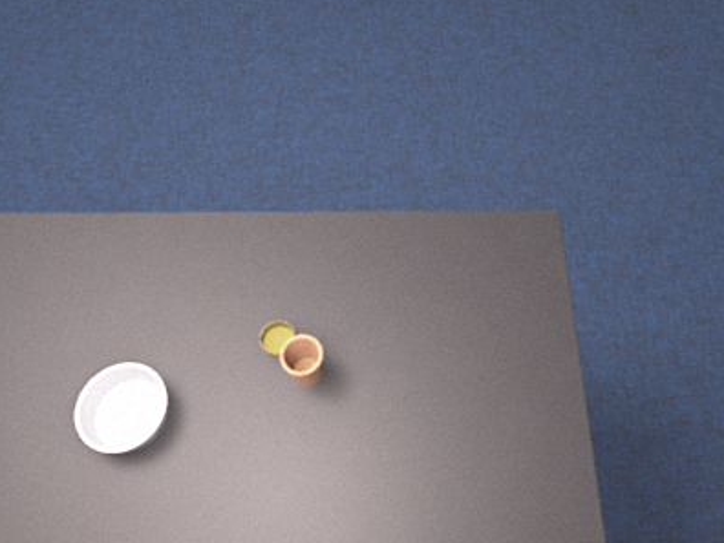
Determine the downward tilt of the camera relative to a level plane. 62 deg
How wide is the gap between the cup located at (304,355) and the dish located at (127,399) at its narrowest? 191 mm
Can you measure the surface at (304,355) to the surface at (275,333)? 70 mm
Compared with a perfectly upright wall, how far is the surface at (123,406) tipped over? 90 deg
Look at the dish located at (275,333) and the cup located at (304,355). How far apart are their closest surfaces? 17 mm
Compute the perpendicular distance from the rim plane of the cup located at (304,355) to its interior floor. 71 mm
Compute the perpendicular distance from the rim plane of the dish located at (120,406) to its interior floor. 43 mm
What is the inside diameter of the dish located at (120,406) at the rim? 132 mm
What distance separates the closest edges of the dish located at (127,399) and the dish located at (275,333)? 164 mm
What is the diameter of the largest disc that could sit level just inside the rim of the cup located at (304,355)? 58 mm
